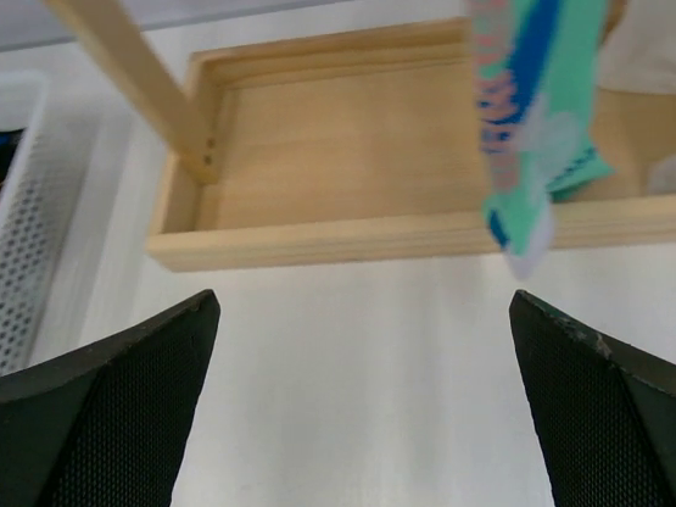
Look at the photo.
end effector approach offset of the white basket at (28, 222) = 20.4 cm
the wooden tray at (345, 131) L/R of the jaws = left
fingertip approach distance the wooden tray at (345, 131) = 31.4 cm
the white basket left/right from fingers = 31.0 cm left
